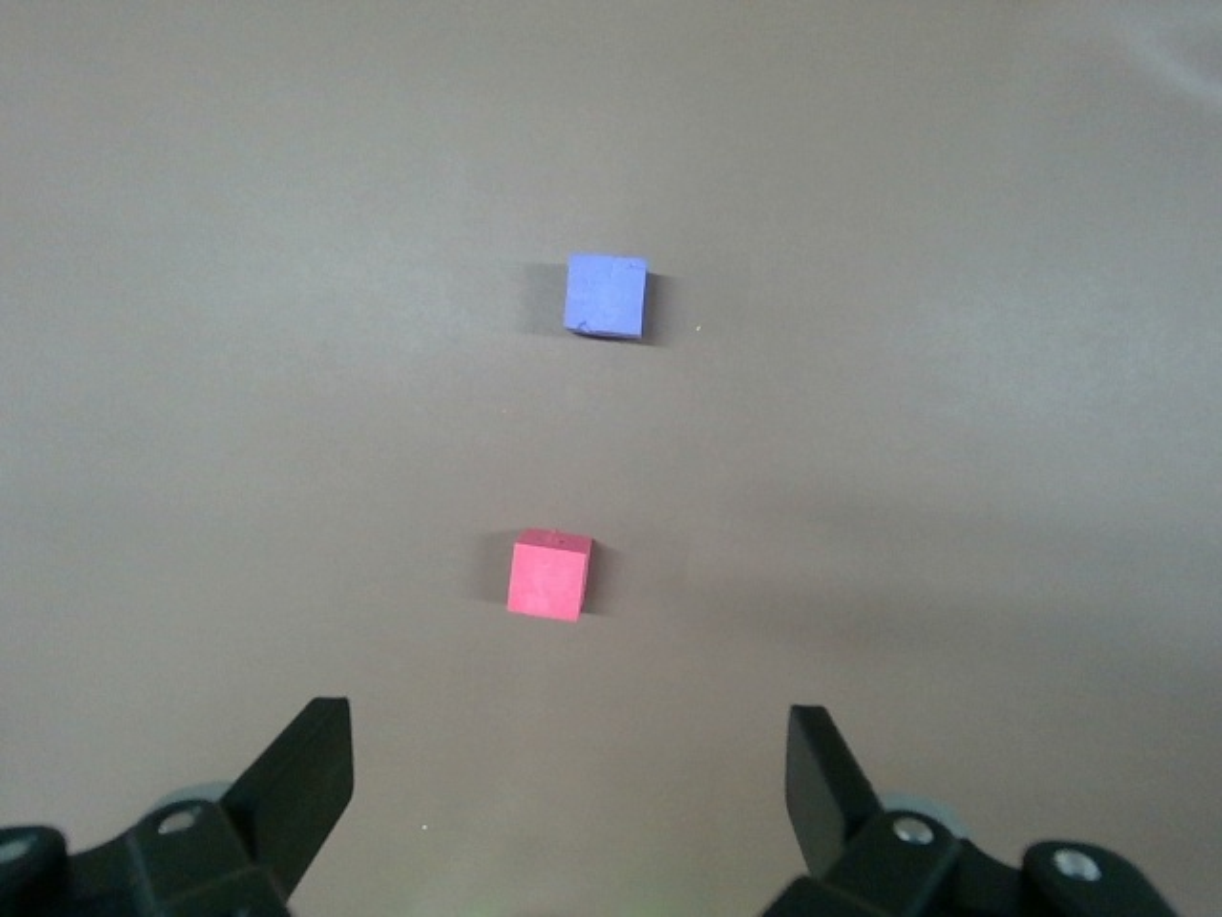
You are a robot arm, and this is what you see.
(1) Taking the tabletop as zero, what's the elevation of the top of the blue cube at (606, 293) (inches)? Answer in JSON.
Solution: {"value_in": 2.4}
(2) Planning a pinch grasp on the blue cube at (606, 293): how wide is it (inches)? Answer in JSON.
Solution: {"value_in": 2.4}
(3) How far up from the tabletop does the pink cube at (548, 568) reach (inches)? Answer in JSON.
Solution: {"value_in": 2.3}
